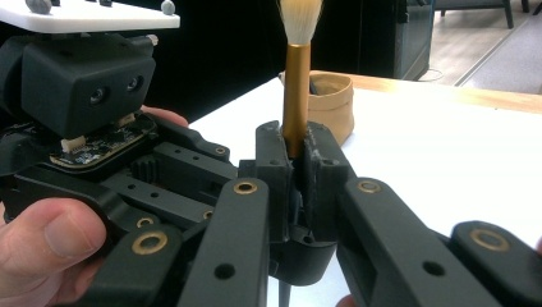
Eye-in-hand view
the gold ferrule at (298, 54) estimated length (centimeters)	3.9
